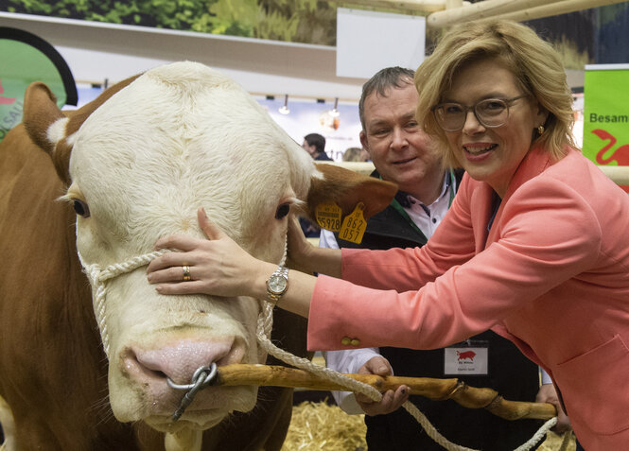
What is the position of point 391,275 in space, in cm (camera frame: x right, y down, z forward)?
(28, 18, 222)

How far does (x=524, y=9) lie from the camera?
13.1 feet

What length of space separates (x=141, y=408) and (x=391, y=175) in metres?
1.69

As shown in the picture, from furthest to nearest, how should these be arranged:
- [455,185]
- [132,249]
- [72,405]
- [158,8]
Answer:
[158,8] > [455,185] > [72,405] > [132,249]

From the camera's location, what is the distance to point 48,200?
2268mm

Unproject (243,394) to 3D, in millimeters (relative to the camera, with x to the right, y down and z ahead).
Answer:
(-170, 405, 1454)

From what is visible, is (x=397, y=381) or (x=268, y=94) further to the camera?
(x=268, y=94)

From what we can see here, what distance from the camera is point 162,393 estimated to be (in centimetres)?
131

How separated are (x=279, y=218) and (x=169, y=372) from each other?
2.20ft

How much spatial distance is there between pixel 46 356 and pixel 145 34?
4.56 meters

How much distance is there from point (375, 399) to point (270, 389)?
29.9 inches

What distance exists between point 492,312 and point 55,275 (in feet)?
4.85

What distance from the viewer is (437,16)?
423cm

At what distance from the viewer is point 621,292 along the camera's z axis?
1.58 m

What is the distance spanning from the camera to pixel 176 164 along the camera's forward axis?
1.59 m

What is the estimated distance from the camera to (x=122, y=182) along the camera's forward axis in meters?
1.59

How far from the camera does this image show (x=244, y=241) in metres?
1.64

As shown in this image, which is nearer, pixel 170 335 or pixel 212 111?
pixel 170 335

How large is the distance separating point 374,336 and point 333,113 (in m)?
5.29

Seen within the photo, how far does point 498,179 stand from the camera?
178 cm

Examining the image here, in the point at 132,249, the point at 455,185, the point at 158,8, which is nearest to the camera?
the point at 132,249

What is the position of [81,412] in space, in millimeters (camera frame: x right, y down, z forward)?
(-798, 642, 2086)

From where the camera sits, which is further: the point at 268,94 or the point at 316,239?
the point at 268,94
